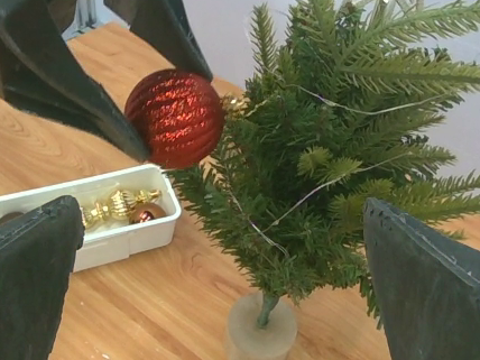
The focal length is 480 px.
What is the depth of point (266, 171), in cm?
31.0
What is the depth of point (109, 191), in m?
0.623
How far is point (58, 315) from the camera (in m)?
0.130
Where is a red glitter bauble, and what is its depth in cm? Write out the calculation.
Pixel: (172, 108)
Edge pixels: (155, 73), (201, 159)
Size in the image = sqrt((201 - 155)^2 + (159 - 73)^2) = 98 px
Actual size ≈ 5.3 cm
Depth = focal length * actual size / size in the image = 480 * 5.3 / 98 = 26.0 cm
